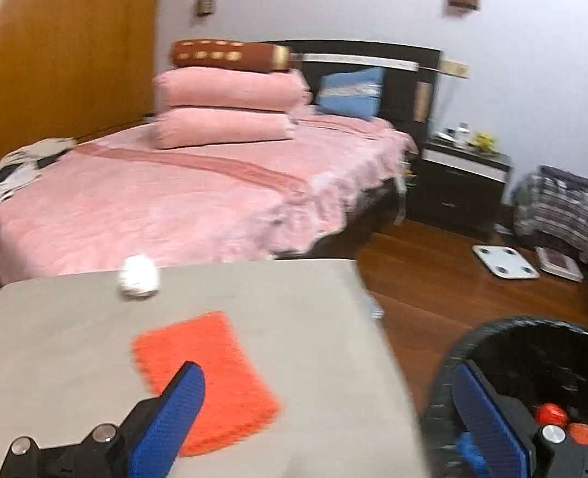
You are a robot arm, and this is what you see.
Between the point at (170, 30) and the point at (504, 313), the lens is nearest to the point at (504, 313).
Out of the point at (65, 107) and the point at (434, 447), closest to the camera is the point at (434, 447).
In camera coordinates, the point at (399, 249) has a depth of 1.54m.
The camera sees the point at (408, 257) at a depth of 1.48m.
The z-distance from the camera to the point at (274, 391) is 0.28m.
